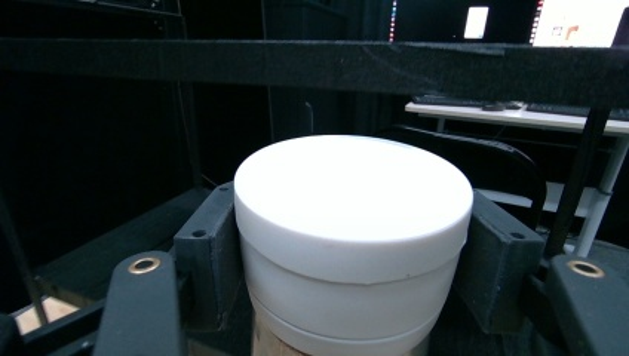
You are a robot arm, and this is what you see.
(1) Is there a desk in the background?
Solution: Yes, there is.
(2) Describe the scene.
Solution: A round white container with a smooth top is held between two dark gripper jaws. A dark bar runs across the view behind it. In the dim background there is a white desk with lit screens at the upper right.
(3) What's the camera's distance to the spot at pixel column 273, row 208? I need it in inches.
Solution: 2.7 inches.
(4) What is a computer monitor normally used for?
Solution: It is used to display text, images and video from a computer.
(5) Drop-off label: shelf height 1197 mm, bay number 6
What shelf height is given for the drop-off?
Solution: The shelf height given is 1197 mm.
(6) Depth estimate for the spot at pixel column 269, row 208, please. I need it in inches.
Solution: 2.7 inches.
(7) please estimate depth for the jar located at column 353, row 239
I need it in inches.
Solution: 2.4 inches.
